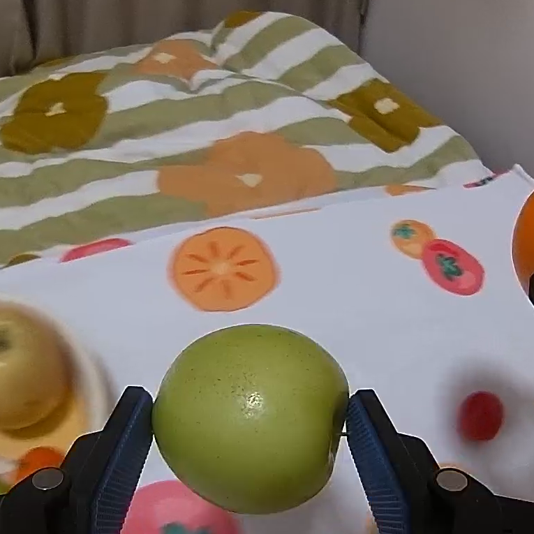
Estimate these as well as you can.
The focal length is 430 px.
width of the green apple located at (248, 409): 5.0 centimetres
